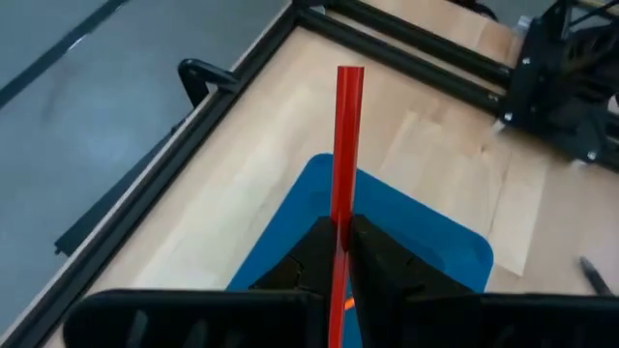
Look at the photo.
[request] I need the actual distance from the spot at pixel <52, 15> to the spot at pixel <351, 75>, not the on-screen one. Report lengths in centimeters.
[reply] 202.6 centimeters.
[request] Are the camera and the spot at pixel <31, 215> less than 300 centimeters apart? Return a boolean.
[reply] True
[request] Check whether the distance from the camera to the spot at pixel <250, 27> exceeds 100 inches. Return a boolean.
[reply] False
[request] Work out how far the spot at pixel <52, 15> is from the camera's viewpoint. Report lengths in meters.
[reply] 1.490 meters.
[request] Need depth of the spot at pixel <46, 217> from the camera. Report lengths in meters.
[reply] 1.128 meters.
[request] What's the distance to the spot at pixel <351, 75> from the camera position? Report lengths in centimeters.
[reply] 8.8 centimeters.
